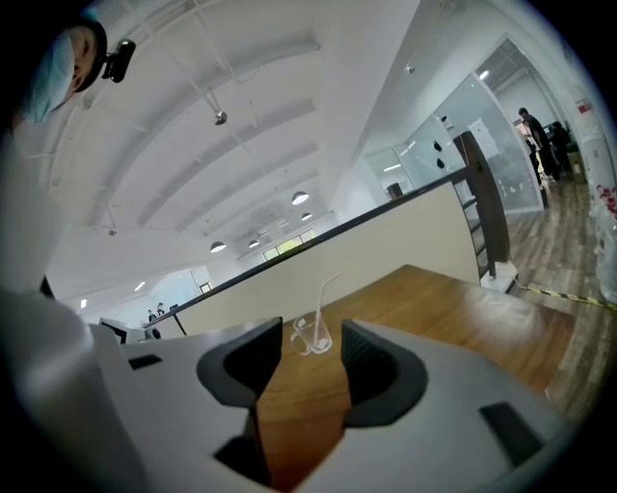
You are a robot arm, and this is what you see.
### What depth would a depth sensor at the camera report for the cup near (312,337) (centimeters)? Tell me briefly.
Approximately 34cm.

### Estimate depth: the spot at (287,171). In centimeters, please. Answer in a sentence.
It's 434cm away.

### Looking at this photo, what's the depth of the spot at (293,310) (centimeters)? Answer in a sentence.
It's roughly 62cm from the lens.

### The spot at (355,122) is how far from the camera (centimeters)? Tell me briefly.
Maybe 182cm.

